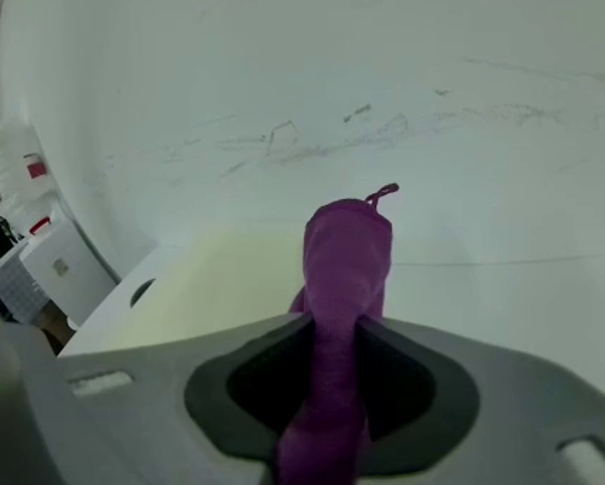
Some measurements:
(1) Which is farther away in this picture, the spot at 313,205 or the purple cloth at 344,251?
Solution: The spot at 313,205
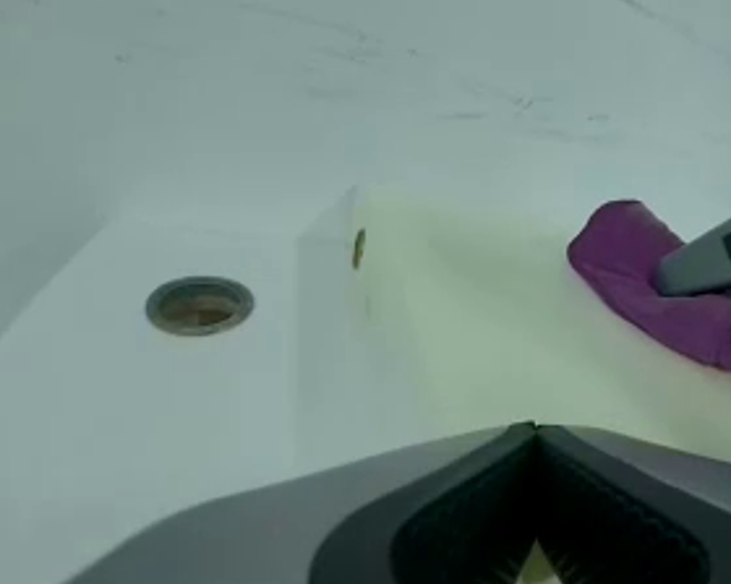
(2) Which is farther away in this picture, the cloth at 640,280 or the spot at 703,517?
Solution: The cloth at 640,280
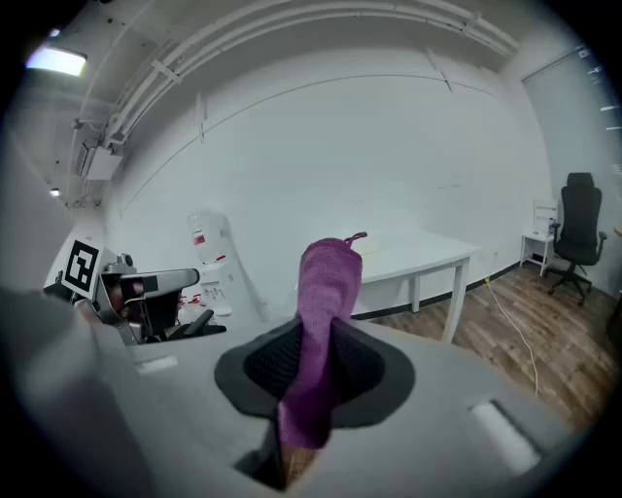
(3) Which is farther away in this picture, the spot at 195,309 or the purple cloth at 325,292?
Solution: The spot at 195,309
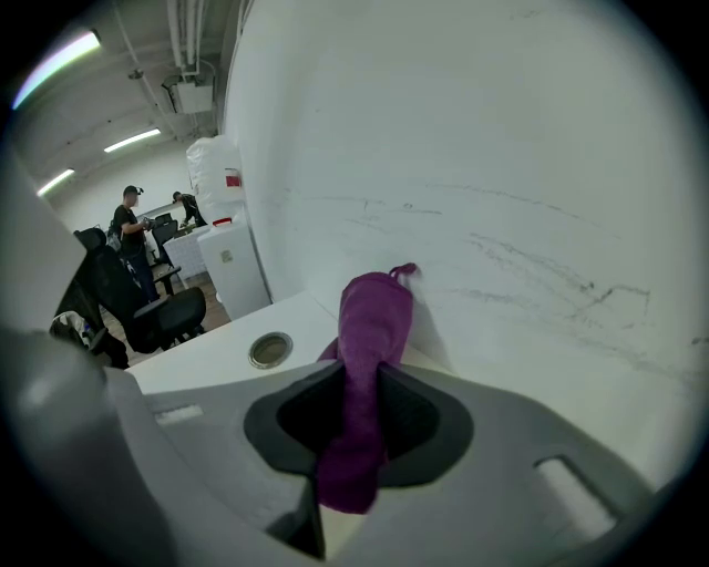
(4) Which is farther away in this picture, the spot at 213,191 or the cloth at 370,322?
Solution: The spot at 213,191
